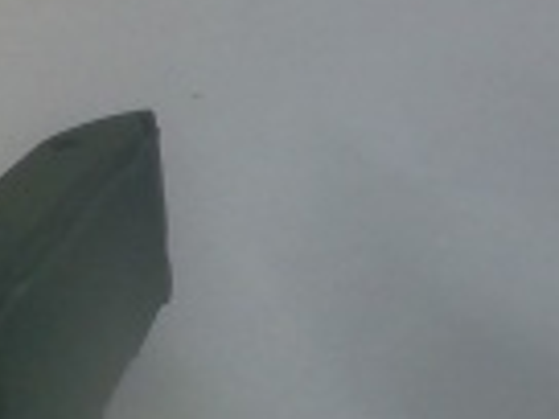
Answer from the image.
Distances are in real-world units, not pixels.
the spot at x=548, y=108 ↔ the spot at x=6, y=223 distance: 0.09 meters
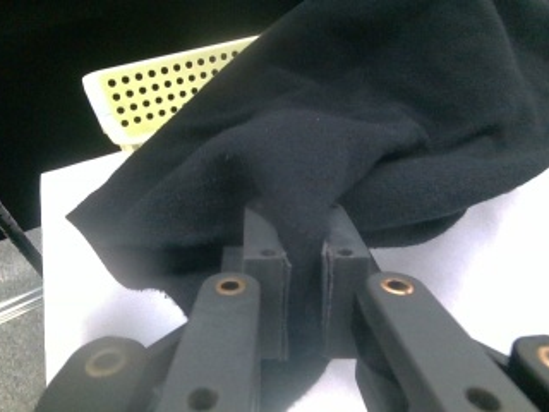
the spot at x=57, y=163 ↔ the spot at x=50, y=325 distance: 1.09 meters
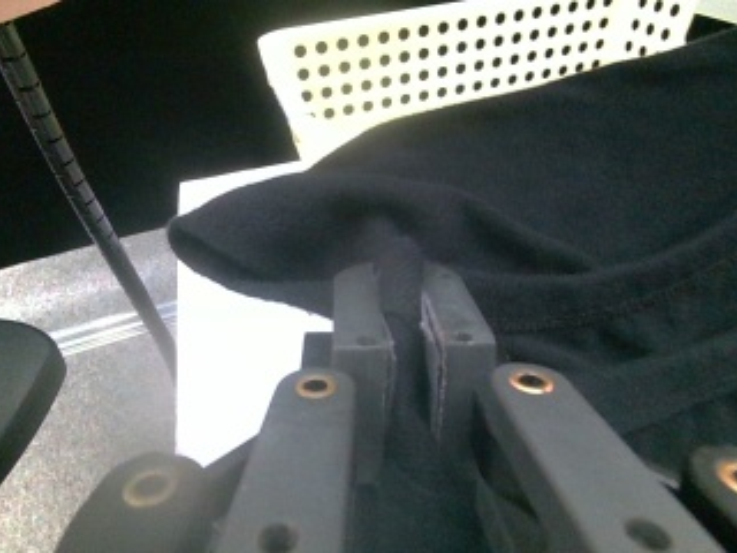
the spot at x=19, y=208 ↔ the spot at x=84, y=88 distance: 0.37 meters
